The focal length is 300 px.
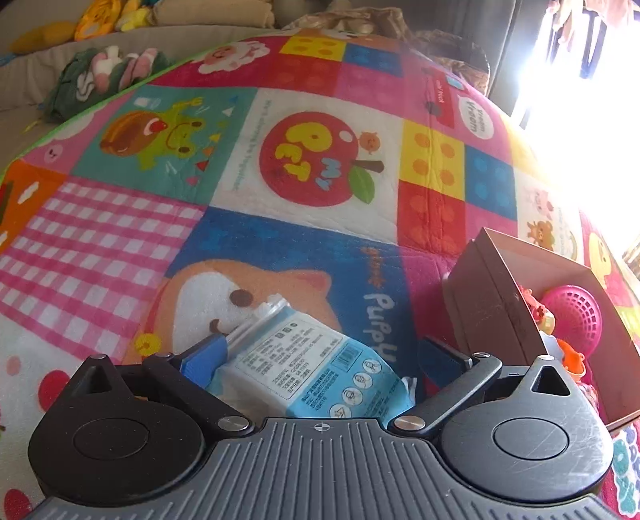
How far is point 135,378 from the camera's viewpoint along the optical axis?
8.1 centimetres

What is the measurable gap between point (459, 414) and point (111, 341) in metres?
0.194

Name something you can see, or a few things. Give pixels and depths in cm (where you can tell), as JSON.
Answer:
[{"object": "pink cardboard box", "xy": [488, 304], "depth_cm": 20.7}, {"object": "patchwork play mat", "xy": [120, 240], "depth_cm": 22.1}, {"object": "pink mesh scoop", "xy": [575, 316]}, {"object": "tissue packet", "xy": [308, 359]}]

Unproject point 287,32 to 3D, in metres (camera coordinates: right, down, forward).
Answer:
(-0.065, -0.446, 0.443)

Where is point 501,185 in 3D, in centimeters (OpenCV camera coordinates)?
(26.7, -11.8, 37.5)

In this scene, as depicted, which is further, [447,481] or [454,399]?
[454,399]

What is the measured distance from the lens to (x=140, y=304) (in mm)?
182

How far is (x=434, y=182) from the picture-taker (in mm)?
352

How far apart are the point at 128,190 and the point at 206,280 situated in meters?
0.162

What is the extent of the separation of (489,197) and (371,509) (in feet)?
1.386

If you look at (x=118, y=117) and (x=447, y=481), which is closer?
(x=447, y=481)

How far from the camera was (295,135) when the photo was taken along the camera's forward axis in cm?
33.0

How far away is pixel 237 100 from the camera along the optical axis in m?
0.338

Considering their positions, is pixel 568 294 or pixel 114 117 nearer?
pixel 568 294

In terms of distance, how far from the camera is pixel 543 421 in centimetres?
5.0

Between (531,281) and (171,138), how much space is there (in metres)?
0.441

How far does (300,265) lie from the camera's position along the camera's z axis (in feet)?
0.829

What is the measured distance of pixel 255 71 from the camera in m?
0.357
